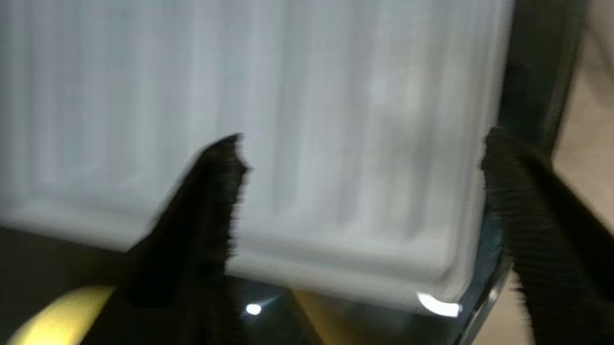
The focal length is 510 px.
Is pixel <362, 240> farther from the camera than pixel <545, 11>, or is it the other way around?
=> pixel <362, 240>
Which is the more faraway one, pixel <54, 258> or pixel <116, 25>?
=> pixel <54, 258>
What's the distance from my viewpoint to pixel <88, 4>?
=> 28.4 centimeters
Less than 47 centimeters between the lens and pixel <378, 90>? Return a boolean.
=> true
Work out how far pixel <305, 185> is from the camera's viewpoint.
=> 25.8 centimeters
